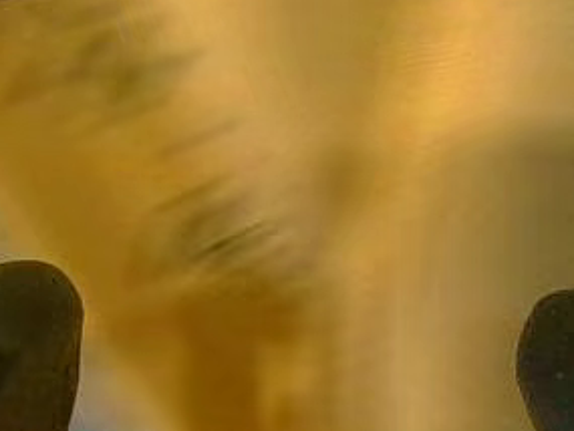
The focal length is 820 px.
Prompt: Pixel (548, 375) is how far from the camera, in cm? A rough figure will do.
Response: 10

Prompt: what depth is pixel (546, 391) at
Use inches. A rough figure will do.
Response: 4

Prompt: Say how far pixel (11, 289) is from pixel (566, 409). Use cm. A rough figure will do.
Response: 6

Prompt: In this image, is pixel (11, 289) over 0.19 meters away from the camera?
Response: No.

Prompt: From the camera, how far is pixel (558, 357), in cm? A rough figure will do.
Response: 9

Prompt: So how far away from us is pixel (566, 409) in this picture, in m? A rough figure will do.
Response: 0.09

